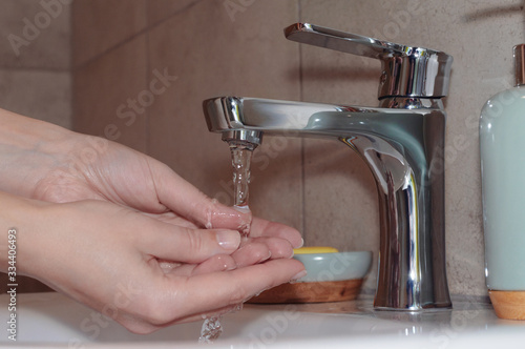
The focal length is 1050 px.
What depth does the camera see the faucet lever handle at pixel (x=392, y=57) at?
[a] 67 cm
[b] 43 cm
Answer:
a
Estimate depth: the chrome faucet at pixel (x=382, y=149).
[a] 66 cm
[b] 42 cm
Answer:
a
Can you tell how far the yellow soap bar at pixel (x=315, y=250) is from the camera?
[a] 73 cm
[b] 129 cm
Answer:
a
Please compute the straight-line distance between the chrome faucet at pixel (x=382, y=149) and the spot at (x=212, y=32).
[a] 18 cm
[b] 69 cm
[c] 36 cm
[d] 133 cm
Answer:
c
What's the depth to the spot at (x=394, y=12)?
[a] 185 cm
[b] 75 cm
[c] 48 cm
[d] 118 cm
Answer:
b
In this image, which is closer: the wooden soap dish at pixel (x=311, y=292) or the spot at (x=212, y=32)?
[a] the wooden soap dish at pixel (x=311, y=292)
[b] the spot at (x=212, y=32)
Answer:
a
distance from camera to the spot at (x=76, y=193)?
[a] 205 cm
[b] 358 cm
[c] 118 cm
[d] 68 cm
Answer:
d
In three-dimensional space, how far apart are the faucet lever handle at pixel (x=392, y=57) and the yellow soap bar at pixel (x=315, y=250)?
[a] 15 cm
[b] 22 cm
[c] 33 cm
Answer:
a
